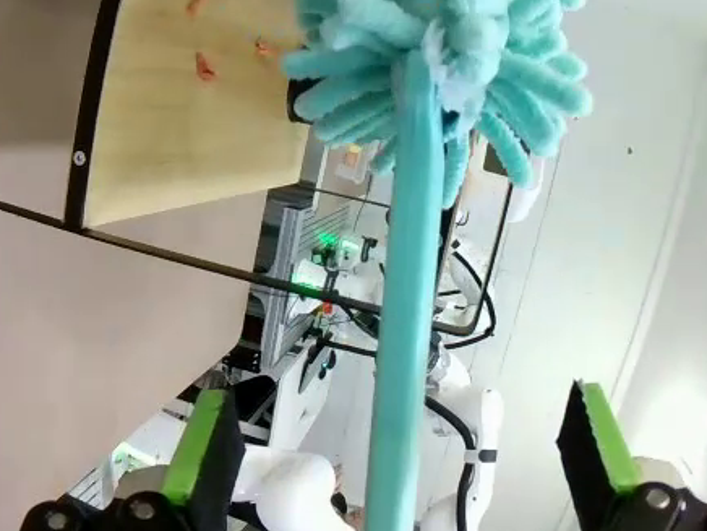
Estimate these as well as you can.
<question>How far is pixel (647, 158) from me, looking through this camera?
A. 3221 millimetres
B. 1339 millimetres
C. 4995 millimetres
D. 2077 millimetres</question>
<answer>A.</answer>
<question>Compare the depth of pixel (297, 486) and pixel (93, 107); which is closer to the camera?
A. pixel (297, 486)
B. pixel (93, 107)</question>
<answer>B.</answer>
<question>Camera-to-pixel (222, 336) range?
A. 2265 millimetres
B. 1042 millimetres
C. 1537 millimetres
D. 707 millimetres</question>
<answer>B.</answer>
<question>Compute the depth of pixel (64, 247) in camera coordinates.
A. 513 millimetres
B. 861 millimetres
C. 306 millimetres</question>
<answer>A.</answer>
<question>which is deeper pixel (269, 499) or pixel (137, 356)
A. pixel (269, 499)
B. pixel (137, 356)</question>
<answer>A.</answer>
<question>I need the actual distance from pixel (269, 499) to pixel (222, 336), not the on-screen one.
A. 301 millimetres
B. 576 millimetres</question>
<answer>A.</answer>
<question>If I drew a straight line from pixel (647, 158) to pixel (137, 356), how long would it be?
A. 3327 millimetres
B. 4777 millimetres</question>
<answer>A.</answer>
